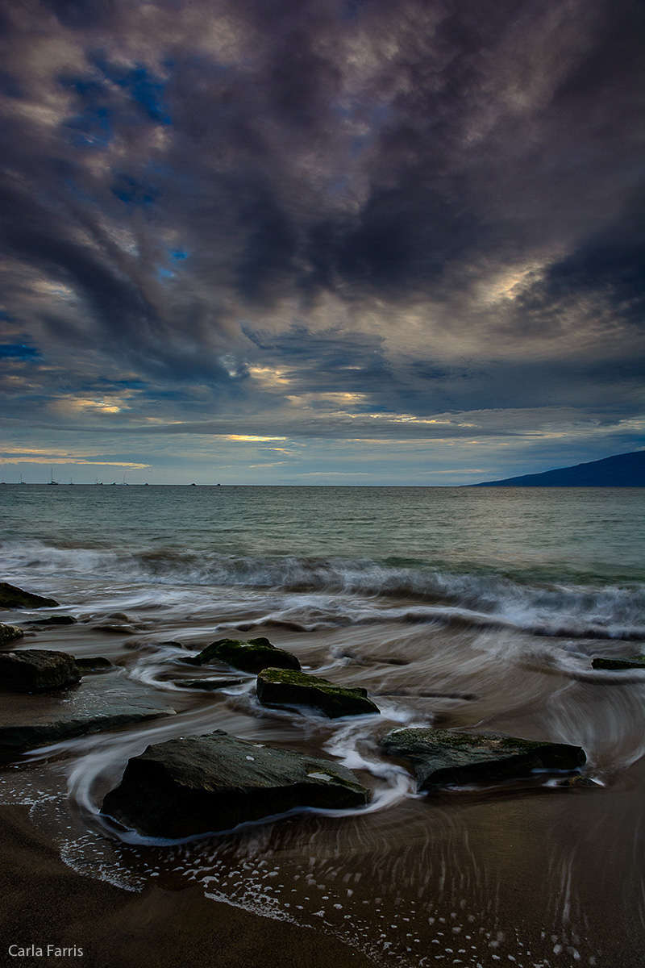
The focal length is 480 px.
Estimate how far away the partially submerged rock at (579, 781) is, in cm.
357.0
